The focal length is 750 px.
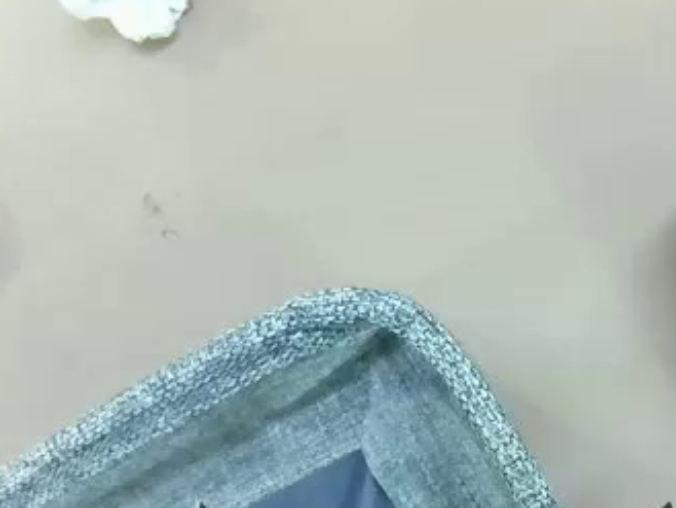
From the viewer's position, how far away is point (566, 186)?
0.240 metres

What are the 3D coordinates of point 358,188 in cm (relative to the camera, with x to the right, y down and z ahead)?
(0.7, -2.3, 25.5)

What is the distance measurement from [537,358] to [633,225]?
0.055 m

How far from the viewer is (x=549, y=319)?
0.231 m

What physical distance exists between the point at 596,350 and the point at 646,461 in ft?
0.128

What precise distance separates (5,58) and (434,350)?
0.255 metres

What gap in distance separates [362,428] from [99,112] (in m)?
0.164

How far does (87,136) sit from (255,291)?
0.099 m

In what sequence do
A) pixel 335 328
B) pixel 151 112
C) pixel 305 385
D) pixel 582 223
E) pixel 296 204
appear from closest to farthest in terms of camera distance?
pixel 335 328
pixel 305 385
pixel 582 223
pixel 296 204
pixel 151 112

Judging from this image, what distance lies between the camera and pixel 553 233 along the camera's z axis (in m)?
0.237

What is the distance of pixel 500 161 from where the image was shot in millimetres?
247

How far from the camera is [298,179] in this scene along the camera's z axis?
260 millimetres

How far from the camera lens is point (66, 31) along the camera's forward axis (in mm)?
301

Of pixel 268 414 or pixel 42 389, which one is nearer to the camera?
pixel 268 414

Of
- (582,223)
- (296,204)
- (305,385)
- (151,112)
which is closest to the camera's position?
(305,385)

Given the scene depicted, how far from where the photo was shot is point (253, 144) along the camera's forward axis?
26.7cm

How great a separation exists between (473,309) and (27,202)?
0.180 m

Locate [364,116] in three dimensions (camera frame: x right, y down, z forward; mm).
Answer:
(9, -49, 261)

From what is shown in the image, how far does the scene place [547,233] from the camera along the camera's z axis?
237 mm

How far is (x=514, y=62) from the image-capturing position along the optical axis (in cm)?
25.4

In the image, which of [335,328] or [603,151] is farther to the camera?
[603,151]

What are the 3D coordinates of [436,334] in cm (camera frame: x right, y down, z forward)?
(2.0, 1.6, 15.1)

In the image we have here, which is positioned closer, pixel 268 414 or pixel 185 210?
pixel 268 414
